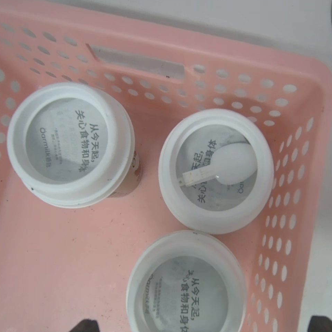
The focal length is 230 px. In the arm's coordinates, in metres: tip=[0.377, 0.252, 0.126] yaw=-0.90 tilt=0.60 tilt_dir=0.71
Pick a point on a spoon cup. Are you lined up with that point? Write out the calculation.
Spoon cup: at (216, 171)
Spot straight below the gripper: (196, 294)
Offset right in the image ≈ 0.013 m
Offset up in the image ≈ 0.069 m
Image right, in the arm's axes = (cos(yaw), sin(yaw)) = (cos(-0.90), sin(-0.90)) = (0.622, -0.783)
Image up, in the arm's axes = (-sin(yaw), cos(yaw)) = (0.783, 0.622)
Move = offset right × image right + offset up × image up = 0.013 × (0.622, -0.783) + 0.069 × (0.783, 0.622) = (0.062, 0.033) m
Goal = tip + move = (0.377, 0.252) + (0.062, 0.033) = (0.439, 0.285) m
Distance to move = √(0.062² + 0.033²) = 0.070 m
Lined up (within 0.02 m)? 0.070 ≥ 0.02, so no
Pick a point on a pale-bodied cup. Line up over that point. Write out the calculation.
Pale-bodied cup: at (70, 145)
Spot straight below the gripper: (196, 294)
Offset right in the image ≈ -0.077 m
Offset up in the image ≈ 0.083 m
Image right, in the arm's axes = (cos(yaw), sin(yaw)) = (cos(-0.90), sin(-0.90)) = (0.622, -0.783)
Image up, in the arm's axes = (-sin(yaw), cos(yaw)) = (0.783, 0.622)
Move = offset right × image right + offset up × image up = -0.077 × (0.622, -0.783) + 0.083 × (0.783, 0.622) = (0.017, 0.112) m
Goal = tip + move = (0.377, 0.252) + (0.017, 0.112) = (0.394, 0.364) m
Distance to move = √(0.017² + 0.112²) = 0.113 m
Already lined up (within 0.02 m)? 0.113 ≥ 0.02, so no
